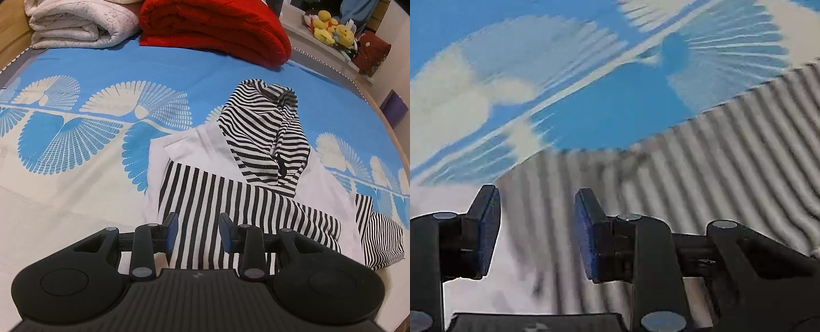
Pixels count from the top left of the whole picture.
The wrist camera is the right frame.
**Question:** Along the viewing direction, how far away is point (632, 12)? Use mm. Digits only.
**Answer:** 443

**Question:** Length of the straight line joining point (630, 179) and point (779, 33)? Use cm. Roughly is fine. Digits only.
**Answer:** 21

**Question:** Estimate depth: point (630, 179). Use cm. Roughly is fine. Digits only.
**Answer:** 34

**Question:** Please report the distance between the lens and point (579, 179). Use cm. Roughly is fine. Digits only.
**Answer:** 34

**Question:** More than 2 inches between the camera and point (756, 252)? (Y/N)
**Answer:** Y

